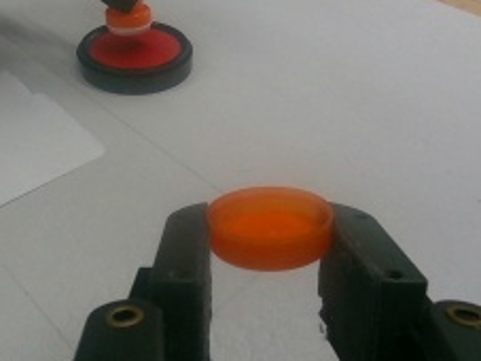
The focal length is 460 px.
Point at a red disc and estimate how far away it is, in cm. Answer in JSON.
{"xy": [140, 52], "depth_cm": 27.4}
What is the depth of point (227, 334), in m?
0.16
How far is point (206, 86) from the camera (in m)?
0.27
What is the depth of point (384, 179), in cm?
22.4
